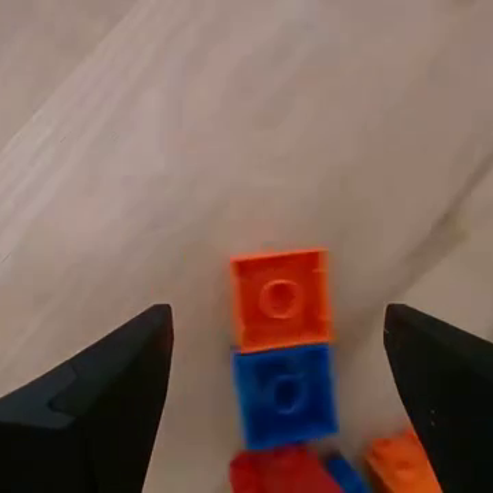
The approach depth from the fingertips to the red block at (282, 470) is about 0.028 m.
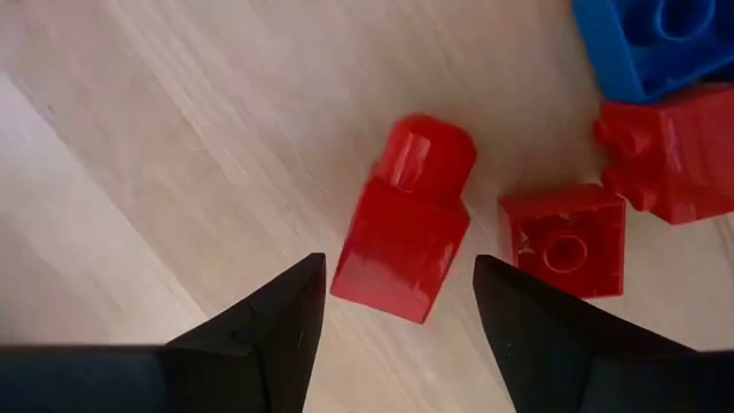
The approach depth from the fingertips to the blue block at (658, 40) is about 0.006 m.
